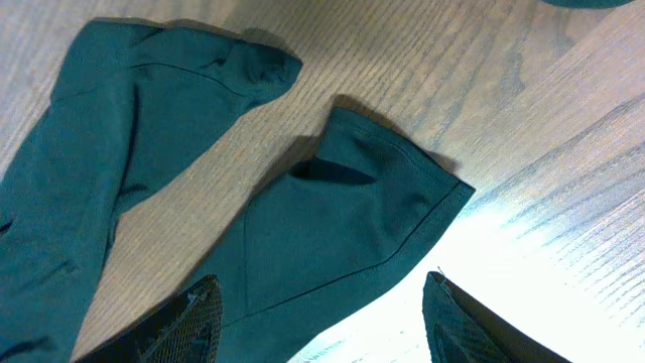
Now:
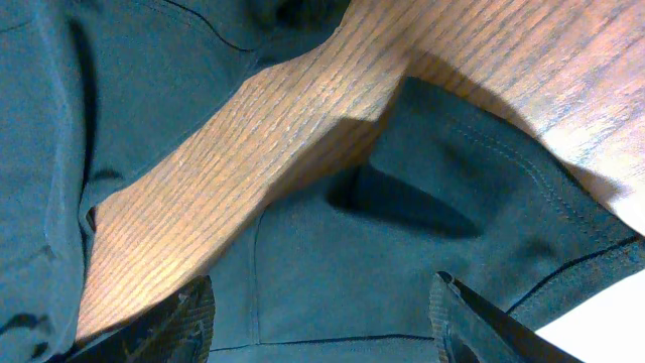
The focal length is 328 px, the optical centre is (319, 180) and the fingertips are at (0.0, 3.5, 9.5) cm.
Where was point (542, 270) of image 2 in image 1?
[421, 211]
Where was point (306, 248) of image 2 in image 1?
[280, 217]
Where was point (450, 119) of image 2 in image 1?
[357, 126]
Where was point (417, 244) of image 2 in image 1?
[347, 200]
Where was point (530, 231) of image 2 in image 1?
[409, 188]
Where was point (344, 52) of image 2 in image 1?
[298, 97]
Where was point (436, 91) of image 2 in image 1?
[348, 112]
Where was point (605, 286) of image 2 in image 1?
[454, 216]
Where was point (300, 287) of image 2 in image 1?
[276, 253]
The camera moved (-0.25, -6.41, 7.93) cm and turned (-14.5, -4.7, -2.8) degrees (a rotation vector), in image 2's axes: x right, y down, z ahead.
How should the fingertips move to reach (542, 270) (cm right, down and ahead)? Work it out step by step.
Match in image 1: (421, 211)
Lens distortion: small
With the camera's turn undone = (421, 211) rotated by (14.5, 4.7, 2.8) degrees = (453, 133)
Parallax in y = 133 - 270 = -137 px
Pixels from centre = 133 - 180 = -47 px
Depth = (focal length × move down - pixels from centre × move ahead) / parallax = (328 × (-6.41) - (-47) × 7.93) / (-137) = (-2102.48 - (-372.71)) / (-137) = -1729.77 / (-137) = 12.6 cm
Right of the camera = (x - centre x) × depth / focal length = (542 - 319) × 12.6 / 328 = 8.6 cm
Down from the camera = (y - centre y) × depth / focal length = (270 - 180) × 12.6 / 328 = 3.5 cm
Offset = (right, down, depth) - fingertips = (8.6, 3.5, 12.6) - (0.0, 3.5, 9.5) = (8.6, 0.0, 3.1) cm
Between the fingers? no
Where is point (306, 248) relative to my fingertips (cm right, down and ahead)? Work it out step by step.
Match in image 1: (280, 217)
Lens distortion: small
With the camera's turn undone = (280, 217) rotated by (14.5, 4.7, 2.8) degrees = (307, 132)
Parallax in y = 132 - 248 = -116 px
Pixels from centre = 132 - 180 = -48 px
Depth = (focal length × move down - pixels from centre × move ahead) / parallax = (328 × (-6.41) - (-48) × 7.93) / (-116) = (-2102.48 - (-380.64)) / (-116) = -1721.84 / (-116) = 14.8 cm
Right of the camera = (x - centre x) × depth / focal length = (306 - 319) × 14.8 / 328 = -0.6 cm
Down from the camera = (y - centre y) × depth / focal length = (248 - 180) × 14.8 / 328 = 3.1 cm
Offset = (right, down, depth) - fingertips = (-0.6, 3.1, 14.8) - (0.0, 3.5, 9.5) = (-0.6, -0.4, 5.3) cm
Between the fingers? no
